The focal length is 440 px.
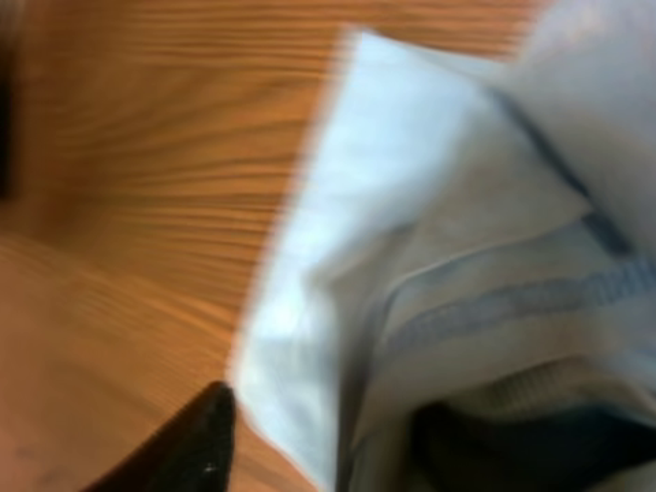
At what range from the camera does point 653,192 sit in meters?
0.133

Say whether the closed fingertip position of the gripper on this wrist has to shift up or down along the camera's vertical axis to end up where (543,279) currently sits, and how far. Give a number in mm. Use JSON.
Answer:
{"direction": "up", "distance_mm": 23}

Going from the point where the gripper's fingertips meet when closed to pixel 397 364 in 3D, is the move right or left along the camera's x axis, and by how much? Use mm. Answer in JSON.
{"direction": "right", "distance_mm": 29}

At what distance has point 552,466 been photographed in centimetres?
15.1

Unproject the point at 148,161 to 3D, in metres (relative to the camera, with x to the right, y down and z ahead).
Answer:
(-0.102, -0.048, 0.248)

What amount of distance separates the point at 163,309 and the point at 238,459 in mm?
92

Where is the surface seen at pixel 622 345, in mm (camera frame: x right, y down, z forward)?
(92, 31, 140)

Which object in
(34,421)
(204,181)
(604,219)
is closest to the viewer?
(604,219)

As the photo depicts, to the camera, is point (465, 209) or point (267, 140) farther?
point (267, 140)

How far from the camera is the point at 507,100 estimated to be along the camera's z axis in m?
0.152

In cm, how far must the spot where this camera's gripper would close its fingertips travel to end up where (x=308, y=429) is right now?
12.8

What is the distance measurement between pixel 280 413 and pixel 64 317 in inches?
7.01

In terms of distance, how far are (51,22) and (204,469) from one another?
31.6cm

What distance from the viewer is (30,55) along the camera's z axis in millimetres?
290

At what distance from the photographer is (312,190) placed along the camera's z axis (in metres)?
0.199

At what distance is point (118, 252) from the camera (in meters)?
0.265

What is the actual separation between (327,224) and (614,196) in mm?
104

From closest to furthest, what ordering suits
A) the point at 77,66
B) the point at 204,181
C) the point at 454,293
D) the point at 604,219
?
the point at 604,219
the point at 454,293
the point at 204,181
the point at 77,66

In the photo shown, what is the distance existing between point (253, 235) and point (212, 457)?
0.149 m

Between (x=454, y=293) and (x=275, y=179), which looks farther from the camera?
(x=275, y=179)

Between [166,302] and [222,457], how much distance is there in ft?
0.595

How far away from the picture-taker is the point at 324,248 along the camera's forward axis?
0.636ft

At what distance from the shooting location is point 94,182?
0.270 meters

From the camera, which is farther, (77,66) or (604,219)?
(77,66)

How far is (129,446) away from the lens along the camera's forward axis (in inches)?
10.85

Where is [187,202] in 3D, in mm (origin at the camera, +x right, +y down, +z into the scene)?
(-76, -23, 237)

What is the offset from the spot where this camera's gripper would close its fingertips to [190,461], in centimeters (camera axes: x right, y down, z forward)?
(-1.7, -0.3, -3.0)
